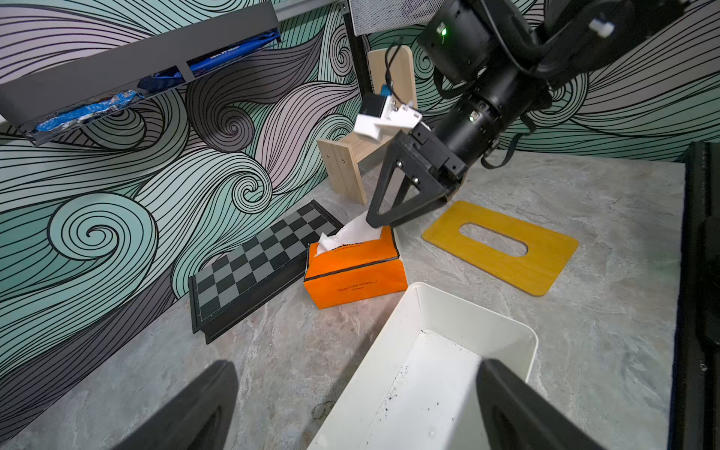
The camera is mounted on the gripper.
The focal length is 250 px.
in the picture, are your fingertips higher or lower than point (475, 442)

higher

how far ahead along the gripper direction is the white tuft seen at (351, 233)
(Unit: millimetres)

309 millimetres

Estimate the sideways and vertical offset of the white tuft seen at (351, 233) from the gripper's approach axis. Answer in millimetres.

left by 7 millimetres, down by 108 millimetres

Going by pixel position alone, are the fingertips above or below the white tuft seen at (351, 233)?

below

